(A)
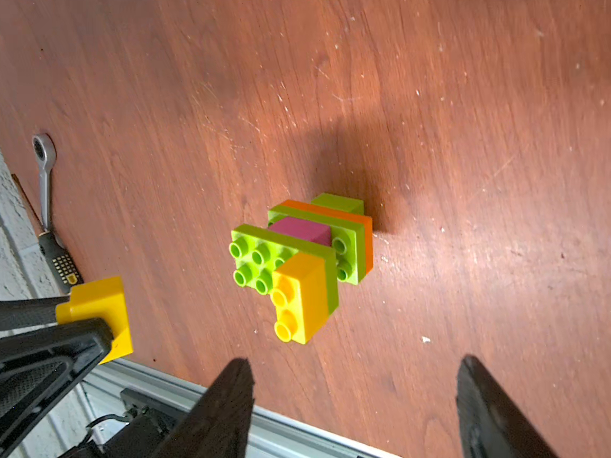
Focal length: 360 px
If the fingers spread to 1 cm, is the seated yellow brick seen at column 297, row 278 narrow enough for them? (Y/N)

N

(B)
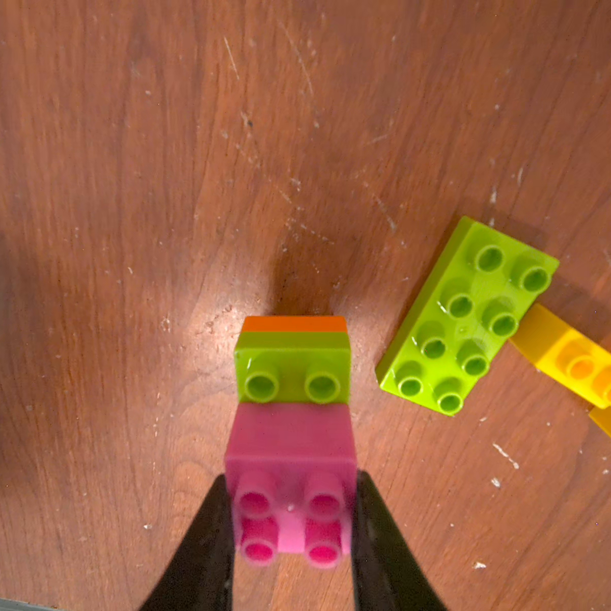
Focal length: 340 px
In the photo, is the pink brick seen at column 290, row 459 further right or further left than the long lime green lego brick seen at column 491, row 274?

Left

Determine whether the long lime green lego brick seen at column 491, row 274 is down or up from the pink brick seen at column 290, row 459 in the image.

Up

